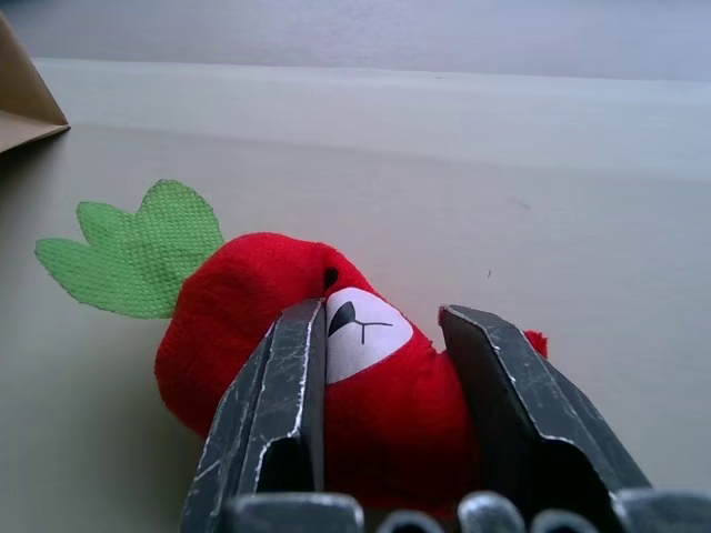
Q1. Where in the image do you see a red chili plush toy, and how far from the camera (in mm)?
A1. (234, 312), 96 millimeters

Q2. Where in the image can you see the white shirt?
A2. White shirt not visible

